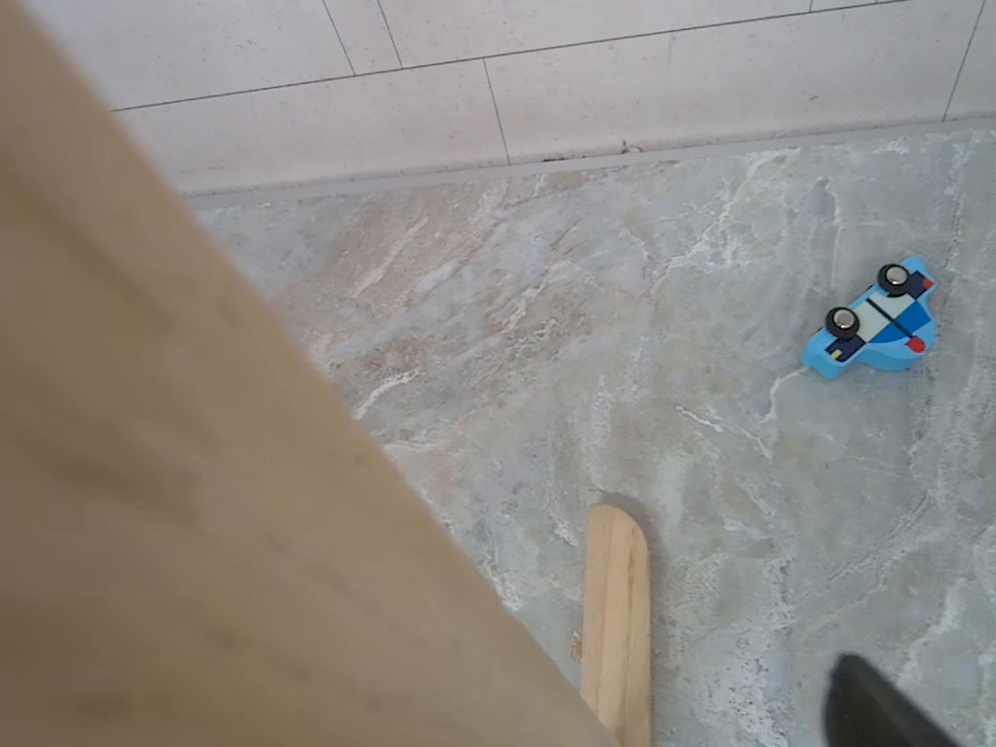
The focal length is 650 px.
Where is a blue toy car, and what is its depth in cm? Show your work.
Pixel: (879, 334)
Endpoints: (825, 376), (935, 284)
Span in the image = √((935 - 825)² + (376 - 284)²) = 143 px
Real span ≈ 7.7 cm
Depth = focal length · real span / span in the image = 650 · 7.7 / 143 = 35.0 cm
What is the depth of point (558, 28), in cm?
43.5
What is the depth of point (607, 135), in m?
0.500
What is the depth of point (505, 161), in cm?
52.4
